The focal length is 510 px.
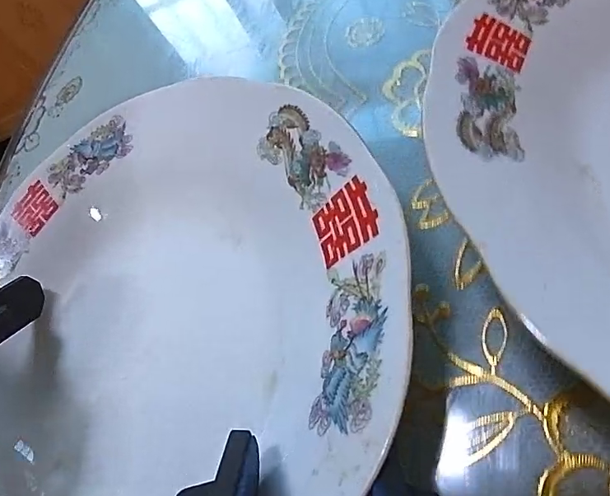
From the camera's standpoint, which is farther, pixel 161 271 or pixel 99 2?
pixel 99 2

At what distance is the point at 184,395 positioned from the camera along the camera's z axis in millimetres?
156

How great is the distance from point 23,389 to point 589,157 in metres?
0.224

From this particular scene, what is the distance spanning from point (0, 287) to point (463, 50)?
202 mm

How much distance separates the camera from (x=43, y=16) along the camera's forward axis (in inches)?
51.91

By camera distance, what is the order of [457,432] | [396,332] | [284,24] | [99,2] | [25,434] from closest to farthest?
[396,332], [457,432], [25,434], [284,24], [99,2]

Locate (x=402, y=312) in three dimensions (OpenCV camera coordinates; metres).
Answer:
(0.022, 0.014, 0.110)

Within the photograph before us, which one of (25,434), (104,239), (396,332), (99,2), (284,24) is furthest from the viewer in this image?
(99,2)

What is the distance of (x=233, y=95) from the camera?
0.567 feet

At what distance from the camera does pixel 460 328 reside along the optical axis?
0.471 ft

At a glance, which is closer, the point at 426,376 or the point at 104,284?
the point at 426,376

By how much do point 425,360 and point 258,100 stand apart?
3.94 inches

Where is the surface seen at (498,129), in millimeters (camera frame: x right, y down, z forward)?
(54, -35, 134)

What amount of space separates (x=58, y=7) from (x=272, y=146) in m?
1.528

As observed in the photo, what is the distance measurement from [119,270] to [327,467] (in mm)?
122

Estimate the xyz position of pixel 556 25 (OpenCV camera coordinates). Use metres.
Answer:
(0.087, -0.081, 0.150)

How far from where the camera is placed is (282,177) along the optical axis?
15.8 cm

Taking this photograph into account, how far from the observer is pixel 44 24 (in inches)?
53.00

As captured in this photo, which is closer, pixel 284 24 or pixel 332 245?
pixel 332 245

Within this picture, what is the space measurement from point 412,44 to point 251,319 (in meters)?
0.139

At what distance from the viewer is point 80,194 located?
196 millimetres

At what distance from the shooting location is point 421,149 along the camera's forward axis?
0.586ft

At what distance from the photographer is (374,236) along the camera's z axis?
0.409 ft
